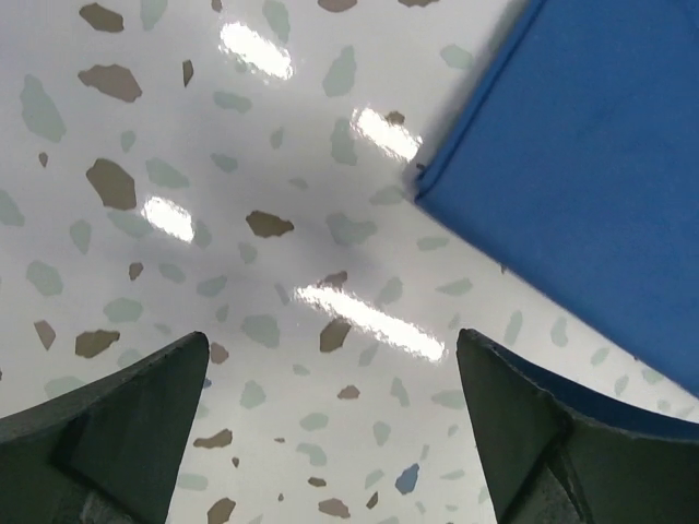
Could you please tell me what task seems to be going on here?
The gripper seems to be getting ready to handle or fold a piece of fabric.

From where this photo was taken, how far away is the cloth near column 568, row 164? I need it in centimeters. Digits only.
18.8

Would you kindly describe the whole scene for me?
A glossy white surface with a pattern of brown, pale green and a few blue speckles fills most of the view, with bright light reflections on it. A blue cloth lies at the right side, and two dark gripper fingers reach in from the lower corners.

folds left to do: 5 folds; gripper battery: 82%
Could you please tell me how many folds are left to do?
There are 5 folds left to do.

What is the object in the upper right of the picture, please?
A blue cloth

I'd like the distance from the camera to the spot at column 425, row 18. I need it in centimeters. Digits only.
16.4

